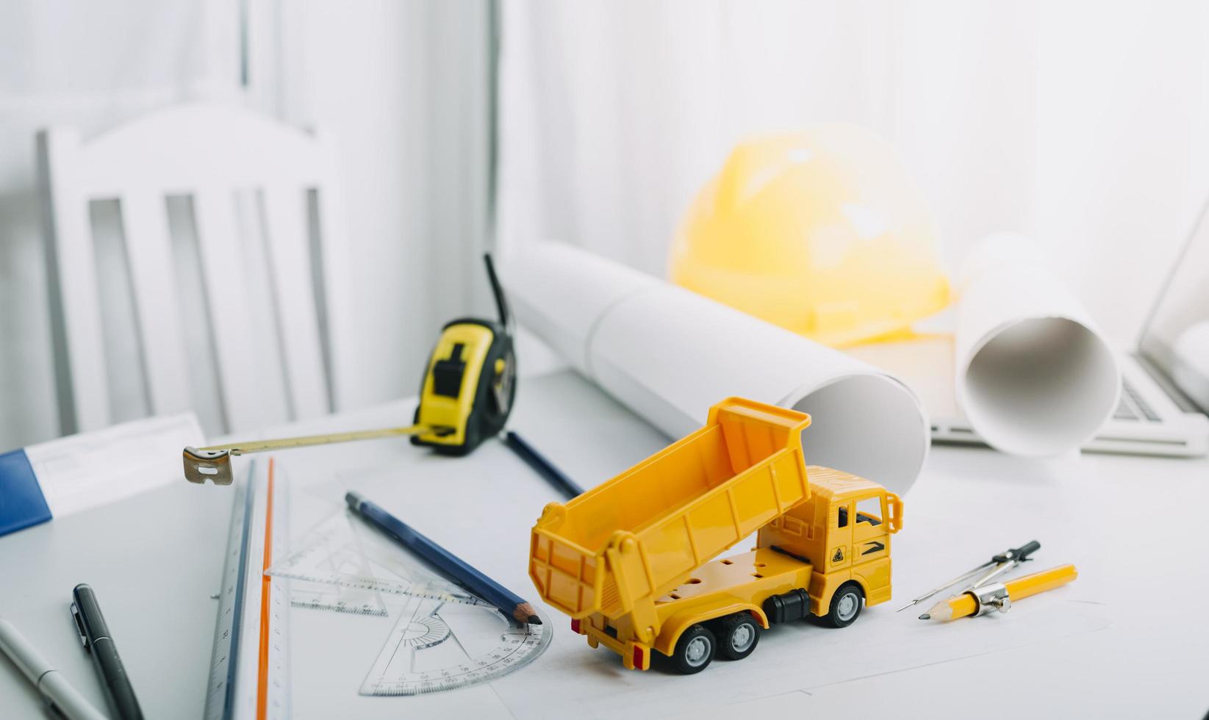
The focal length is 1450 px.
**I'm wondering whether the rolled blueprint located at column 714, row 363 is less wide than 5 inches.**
yes

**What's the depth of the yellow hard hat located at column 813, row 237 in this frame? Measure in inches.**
36.8 inches

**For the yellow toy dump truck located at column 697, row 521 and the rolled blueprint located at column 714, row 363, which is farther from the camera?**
the rolled blueprint

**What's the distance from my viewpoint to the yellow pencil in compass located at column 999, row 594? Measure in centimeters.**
70.0 centimeters

